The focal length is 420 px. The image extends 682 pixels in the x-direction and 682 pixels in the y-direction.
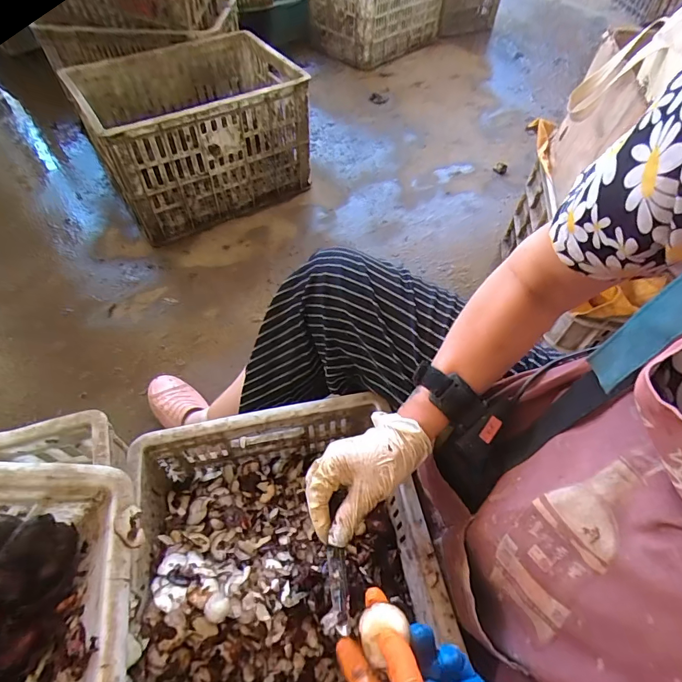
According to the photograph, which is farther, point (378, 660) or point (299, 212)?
point (299, 212)

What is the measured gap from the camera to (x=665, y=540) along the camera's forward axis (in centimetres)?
24.9

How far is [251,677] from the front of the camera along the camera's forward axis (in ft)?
1.373

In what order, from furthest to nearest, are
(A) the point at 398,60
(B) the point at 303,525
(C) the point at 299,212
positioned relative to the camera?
(A) the point at 398,60, (C) the point at 299,212, (B) the point at 303,525

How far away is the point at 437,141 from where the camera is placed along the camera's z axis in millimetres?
1433

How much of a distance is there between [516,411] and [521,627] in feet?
0.592

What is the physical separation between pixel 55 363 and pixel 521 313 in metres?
0.928

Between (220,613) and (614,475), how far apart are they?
0.386m

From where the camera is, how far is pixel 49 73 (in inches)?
52.09

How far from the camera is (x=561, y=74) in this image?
5.770 feet

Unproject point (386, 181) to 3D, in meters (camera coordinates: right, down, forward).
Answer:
(0.145, -0.504, 1.315)

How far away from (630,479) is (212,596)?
39.8cm

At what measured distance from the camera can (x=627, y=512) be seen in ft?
0.883

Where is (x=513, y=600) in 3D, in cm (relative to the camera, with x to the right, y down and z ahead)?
(14.7, 22.2, 35.7)

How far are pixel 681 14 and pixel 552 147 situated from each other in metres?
0.309

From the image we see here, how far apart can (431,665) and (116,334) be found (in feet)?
2.942

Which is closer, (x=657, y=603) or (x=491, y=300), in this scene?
(x=657, y=603)

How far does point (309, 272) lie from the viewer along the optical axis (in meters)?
0.526

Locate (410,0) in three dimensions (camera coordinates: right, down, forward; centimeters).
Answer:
(26.5, -130.1, 159.2)

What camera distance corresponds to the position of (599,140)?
2.153 ft

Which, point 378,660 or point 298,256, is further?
point 298,256

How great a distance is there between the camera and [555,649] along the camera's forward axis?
31.7 cm

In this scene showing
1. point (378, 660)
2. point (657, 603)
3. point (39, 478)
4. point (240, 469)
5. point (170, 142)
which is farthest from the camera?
point (170, 142)
